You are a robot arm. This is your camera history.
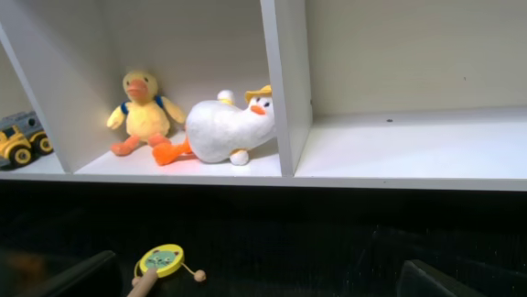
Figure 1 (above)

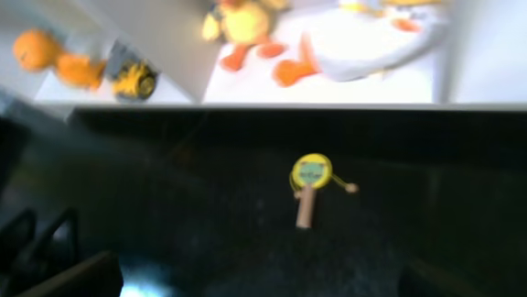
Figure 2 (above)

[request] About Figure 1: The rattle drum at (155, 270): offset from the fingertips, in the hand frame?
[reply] left 0.123 m, down 0.184 m and forward 0.162 m
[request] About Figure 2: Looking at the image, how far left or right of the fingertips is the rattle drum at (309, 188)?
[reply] right 0.055 m
